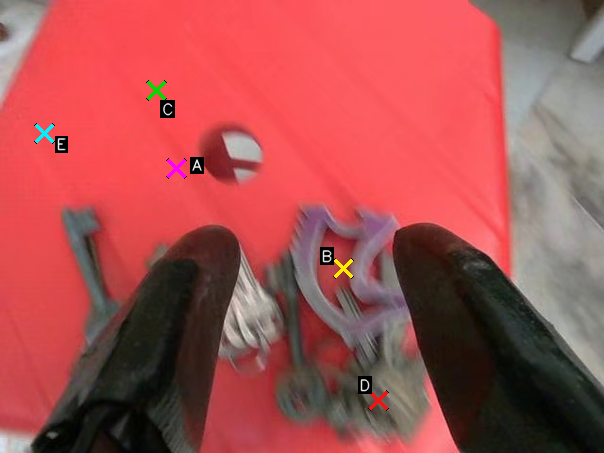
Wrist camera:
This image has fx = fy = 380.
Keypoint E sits 18.6 cm from the camera.
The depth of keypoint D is 13.7 cm.
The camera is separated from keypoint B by 16.2 cm.
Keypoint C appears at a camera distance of 19.3 cm.
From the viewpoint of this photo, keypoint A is 17.7 cm away.
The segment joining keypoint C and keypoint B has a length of 13.0 cm.
